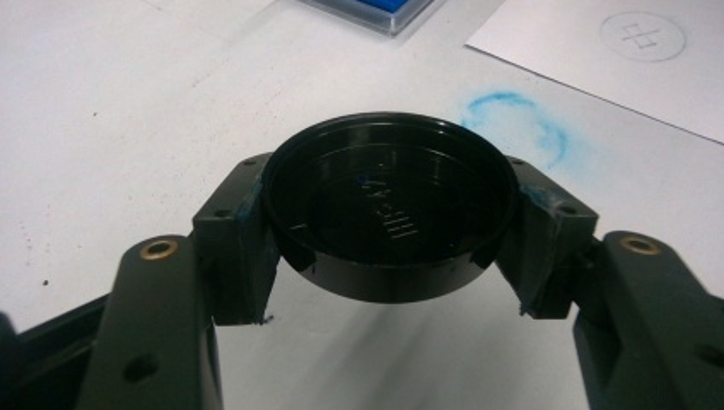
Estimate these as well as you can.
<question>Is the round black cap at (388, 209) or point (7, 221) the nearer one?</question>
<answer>round black cap at (388, 209)</answer>
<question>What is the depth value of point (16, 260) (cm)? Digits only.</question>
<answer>15.9</answer>
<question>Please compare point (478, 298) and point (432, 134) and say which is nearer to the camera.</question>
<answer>point (432, 134)</answer>
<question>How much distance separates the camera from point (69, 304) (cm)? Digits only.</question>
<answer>14.7</answer>
